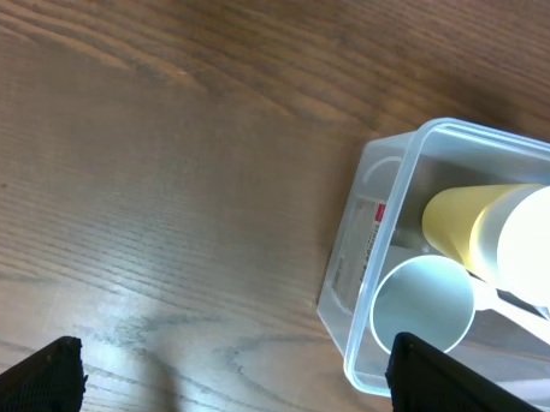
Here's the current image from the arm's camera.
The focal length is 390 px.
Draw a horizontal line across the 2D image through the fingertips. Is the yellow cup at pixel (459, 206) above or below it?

above

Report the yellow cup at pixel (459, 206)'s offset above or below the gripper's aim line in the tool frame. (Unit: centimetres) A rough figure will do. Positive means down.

5

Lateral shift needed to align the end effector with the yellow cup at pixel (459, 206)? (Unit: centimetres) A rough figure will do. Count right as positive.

17

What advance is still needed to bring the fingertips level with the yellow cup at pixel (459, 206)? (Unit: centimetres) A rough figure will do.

19

